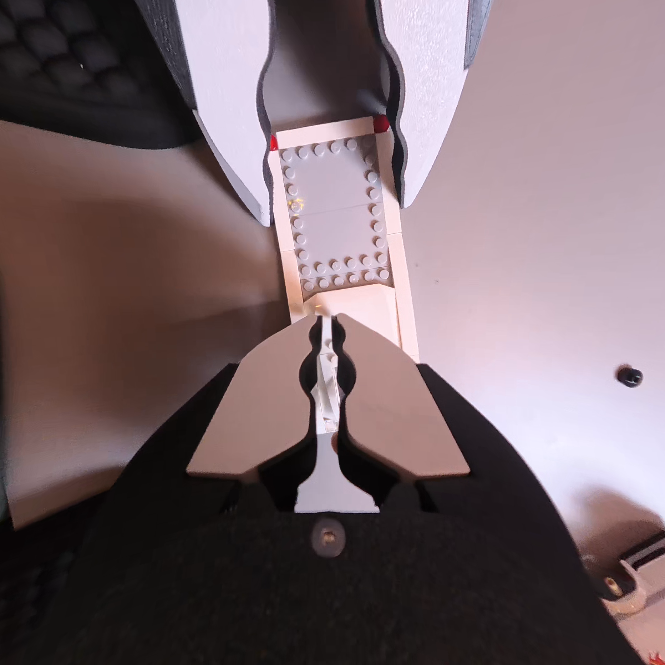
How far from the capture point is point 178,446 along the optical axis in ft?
0.22

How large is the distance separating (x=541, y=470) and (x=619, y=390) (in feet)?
0.21

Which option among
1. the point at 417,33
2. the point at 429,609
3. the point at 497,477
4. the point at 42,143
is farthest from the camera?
the point at 42,143

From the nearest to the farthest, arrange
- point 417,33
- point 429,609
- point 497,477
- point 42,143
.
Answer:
point 429,609 → point 497,477 → point 417,33 → point 42,143

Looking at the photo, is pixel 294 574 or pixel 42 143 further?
pixel 42 143

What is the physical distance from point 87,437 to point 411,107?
23.8 centimetres

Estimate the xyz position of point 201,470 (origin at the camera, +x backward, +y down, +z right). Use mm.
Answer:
(-63, 31, -29)

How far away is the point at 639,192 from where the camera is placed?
0.15 meters

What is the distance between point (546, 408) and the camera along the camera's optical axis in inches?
6.80

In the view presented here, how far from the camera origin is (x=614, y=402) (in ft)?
0.57

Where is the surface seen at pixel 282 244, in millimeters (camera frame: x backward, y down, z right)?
(-152, -46, -27)

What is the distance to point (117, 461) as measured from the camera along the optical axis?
173 millimetres

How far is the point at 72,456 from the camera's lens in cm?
17.2

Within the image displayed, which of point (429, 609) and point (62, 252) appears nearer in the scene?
point (429, 609)

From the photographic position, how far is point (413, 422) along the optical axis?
0.07m

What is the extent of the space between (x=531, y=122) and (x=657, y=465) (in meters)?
0.22

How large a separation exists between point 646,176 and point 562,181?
4.4 centimetres

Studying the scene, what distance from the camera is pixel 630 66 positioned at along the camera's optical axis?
0.480 ft

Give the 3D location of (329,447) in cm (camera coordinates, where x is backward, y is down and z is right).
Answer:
(-17.4, 7.1, -0.2)

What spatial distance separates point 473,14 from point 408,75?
0.02m

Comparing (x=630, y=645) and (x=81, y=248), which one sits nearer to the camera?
(x=630, y=645)

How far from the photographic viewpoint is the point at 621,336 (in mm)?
167

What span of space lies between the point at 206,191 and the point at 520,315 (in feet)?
0.61
